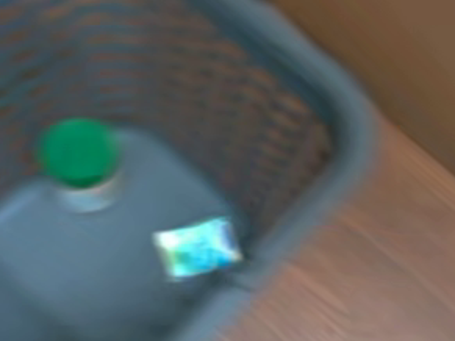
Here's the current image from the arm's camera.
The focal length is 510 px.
Prompt: What would you say the width of the green round lid is? Roughly is fine.
Response: The breadth of the green round lid is about 70 mm.

Prompt: Need depth of the green round lid from the camera. Roughly is fine.
Response: From the lens, the green round lid is about 467 mm away.

